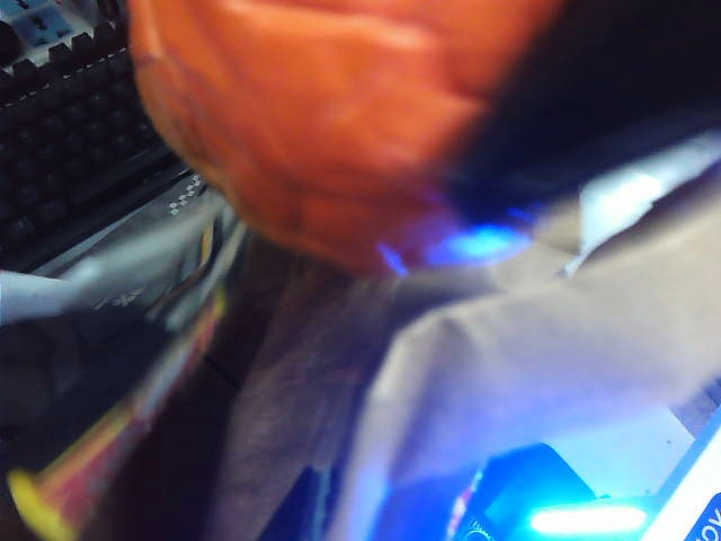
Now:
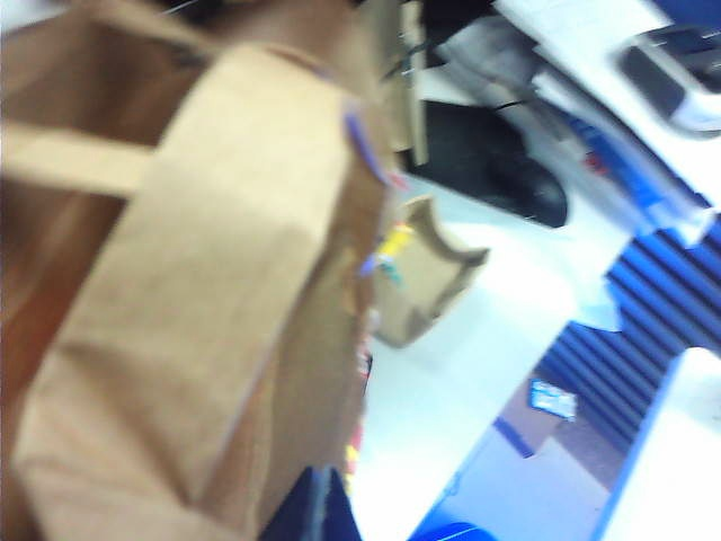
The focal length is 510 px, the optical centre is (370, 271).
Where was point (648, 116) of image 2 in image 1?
out of view
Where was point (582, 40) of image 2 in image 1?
out of view
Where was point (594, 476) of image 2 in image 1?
[668, 409]
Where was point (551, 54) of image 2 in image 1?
out of view
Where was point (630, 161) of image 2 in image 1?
out of view
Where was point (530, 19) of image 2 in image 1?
out of view
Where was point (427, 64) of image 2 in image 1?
out of view
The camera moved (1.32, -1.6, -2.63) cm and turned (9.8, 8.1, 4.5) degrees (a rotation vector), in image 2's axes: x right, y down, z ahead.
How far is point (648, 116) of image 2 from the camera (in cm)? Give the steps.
Match in image 1: out of view, so can't triangulate
Depth by eye ≈ 61.3 cm
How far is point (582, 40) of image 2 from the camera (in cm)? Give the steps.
Match in image 1: out of view, so can't triangulate
Depth by eye ≈ 66.6 cm
